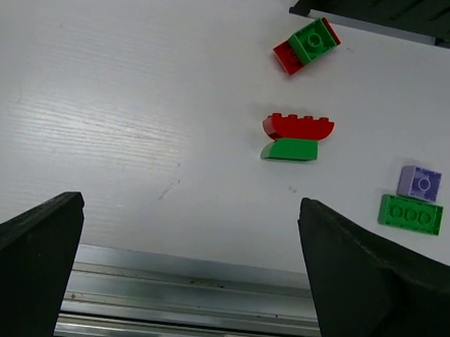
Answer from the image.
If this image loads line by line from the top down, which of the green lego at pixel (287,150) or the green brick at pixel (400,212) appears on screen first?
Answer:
the green lego
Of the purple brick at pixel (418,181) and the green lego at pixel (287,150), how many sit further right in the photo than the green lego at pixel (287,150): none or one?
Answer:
one
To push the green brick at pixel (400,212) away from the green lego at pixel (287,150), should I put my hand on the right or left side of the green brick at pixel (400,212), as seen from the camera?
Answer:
left
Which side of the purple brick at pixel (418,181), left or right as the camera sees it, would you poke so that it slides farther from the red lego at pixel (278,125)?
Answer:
left
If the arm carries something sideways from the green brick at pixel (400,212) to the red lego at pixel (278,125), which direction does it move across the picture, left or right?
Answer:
left
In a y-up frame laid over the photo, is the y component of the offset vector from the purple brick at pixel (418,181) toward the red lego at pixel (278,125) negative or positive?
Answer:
positive
